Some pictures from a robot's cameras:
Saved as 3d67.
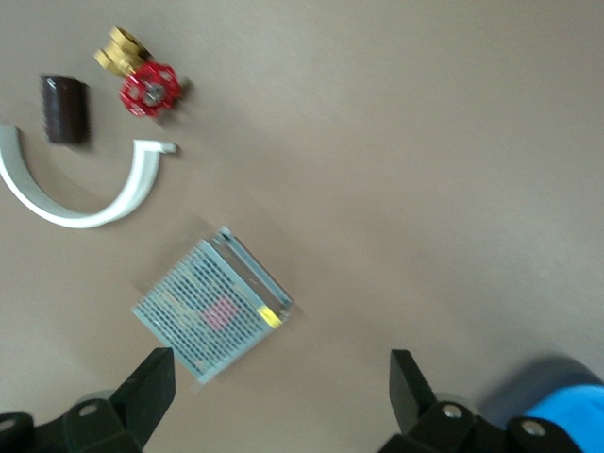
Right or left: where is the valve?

left

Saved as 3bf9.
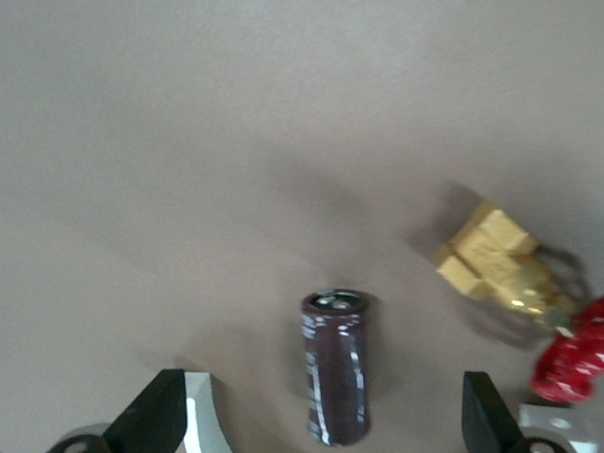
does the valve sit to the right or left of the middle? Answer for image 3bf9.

right

